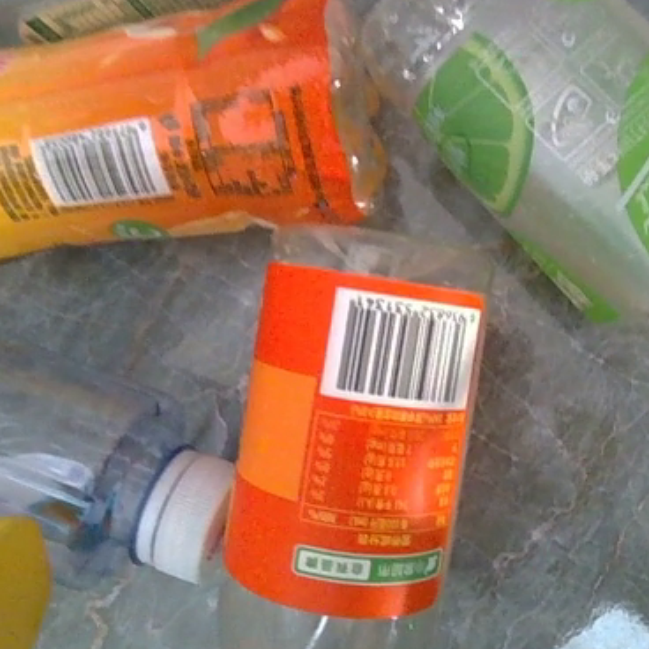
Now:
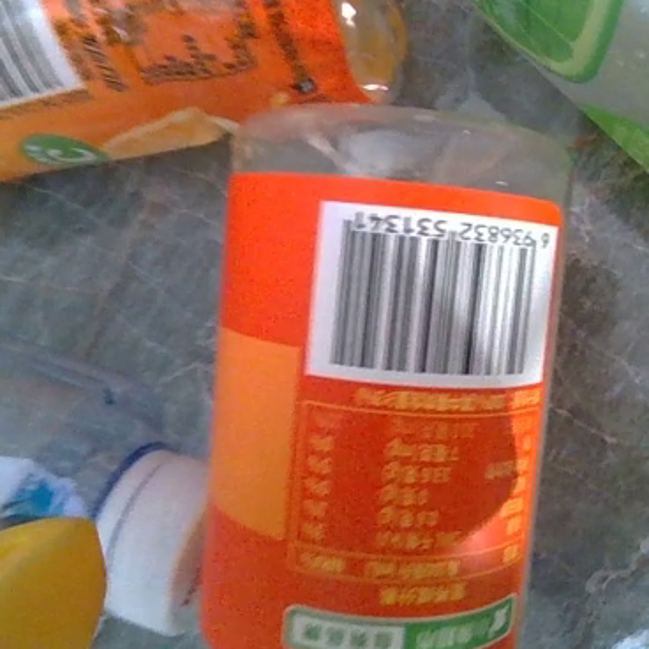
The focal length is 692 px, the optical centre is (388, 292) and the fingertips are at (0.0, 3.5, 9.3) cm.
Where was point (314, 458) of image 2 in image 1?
[321, 448]
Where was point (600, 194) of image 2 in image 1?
[515, 284]
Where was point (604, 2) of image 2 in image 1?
[514, 175]
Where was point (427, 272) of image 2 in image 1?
[399, 335]
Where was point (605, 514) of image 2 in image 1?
[508, 511]
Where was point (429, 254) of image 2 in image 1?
[401, 324]
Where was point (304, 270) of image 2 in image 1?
[322, 329]
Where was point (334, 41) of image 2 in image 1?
[344, 179]
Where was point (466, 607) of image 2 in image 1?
[410, 551]
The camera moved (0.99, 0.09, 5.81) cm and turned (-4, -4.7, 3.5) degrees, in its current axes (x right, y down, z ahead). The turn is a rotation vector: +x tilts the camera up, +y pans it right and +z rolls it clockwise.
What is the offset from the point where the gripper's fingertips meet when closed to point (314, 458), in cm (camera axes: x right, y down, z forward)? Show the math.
Same point in image 1: (321, 448)
Lens distortion: small
Corrected for the turn = (321, 448) rotated by (4, 4.7, -3.5) degrees = (386, 399)
Disparity in x = 386 − 314 = 72 px
Pixels from centre = 386 − 388 = -2 px
Depth = (focal length × move right − pixels from centre × move ahead) ÷ disparity = (692 × 0.99 − (-2) × 5.81) ÷ 72 = (685.08 − (-11.62)) ÷ 72 = 696.7 ÷ 72 = 9.7 cm
Right of the camera = (x − centre x) × depth ÷ focal length = (314 − 388) × 9.7 ÷ 692 = -1.0 cm
Down from the camera = (y − centre y) × depth ÷ focal length = (458 − 292) × 9.7 ÷ 692 = 2.3 cm
From the fingertips = (right, down, depth) − fingertips = (-1.0, 2.3, 9.7) − (0.0, 3.5, 9.3) = (-1.0, -1.2, 0.4) cm
Between the fingers? maybe
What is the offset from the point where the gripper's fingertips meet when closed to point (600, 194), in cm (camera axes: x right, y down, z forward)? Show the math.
Same point in image 1: (515, 284)
Lens distortion: small
Corrected for the turn = (515, 284) rotated by (4, 4.7, -3.5) degrees = (573, 225)
Disparity in y = 225 − 194 = 31 px
Pixels from centre = 225 − 292 = -67 px
Depth = (focal length × move down − pixels from centre × move ahead) ÷ disparity = (692 × 0.09 − (-67) × 5.81) ÷ 31 = (62.28 − (-389.27)) ÷ 31 = 451.55 ÷ 31 = 14.6 cm
Right of the camera = (x − centre x) × depth ÷ focal length = (600 − 388) × 14.6 ÷ 692 = 4.5 cm
Down from the camera = (y − centre y) × depth ÷ focal length = (194 − 292) × 14.6 ÷ 692 = -2.1 cm
From the fingertips = (right, down, depth) − fingertips = (4.5, -2.1, 14.6) − (0.0, 3.5, 9.3) = (4.5, -5.6, 5.3) cm
Between the fingers? no
